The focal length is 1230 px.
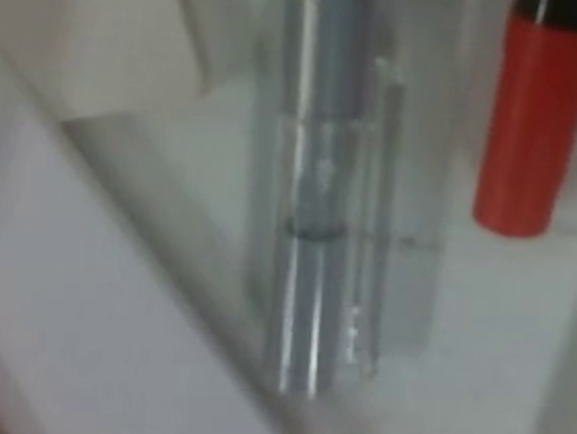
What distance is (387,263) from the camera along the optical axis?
16.1 centimetres

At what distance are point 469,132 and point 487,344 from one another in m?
0.031

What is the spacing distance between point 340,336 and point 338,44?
0.142 feet

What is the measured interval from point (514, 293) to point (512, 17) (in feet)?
0.135

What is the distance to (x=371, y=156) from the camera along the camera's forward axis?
15.3 cm

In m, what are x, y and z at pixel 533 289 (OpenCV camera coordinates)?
(0.032, 0.009, 0.159)

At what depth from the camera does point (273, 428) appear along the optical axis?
0.561ft

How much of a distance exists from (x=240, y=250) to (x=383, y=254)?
19mm

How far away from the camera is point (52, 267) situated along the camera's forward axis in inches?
6.19

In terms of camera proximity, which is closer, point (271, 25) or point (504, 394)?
point (271, 25)

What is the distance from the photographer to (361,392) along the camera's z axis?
0.171 metres

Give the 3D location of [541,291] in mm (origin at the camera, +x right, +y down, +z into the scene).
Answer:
(33, 10, 159)

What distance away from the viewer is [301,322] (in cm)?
16.6

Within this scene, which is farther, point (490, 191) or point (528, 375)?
point (528, 375)

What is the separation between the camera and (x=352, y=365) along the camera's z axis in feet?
0.553

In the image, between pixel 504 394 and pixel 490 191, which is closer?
pixel 490 191

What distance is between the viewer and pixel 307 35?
0.143 meters

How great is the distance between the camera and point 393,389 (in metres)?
0.170

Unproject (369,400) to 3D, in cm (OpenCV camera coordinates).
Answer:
(1.1, 2.5, 17.1)

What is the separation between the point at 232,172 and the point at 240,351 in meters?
0.026
